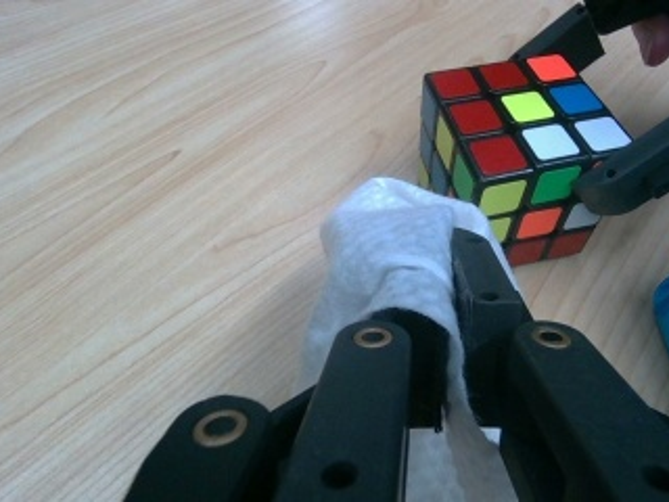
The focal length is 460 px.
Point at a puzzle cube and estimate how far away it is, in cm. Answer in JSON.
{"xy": [521, 128], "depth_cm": 14.7}
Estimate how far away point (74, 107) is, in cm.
22.4
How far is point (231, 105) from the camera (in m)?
0.232
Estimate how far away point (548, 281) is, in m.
0.182
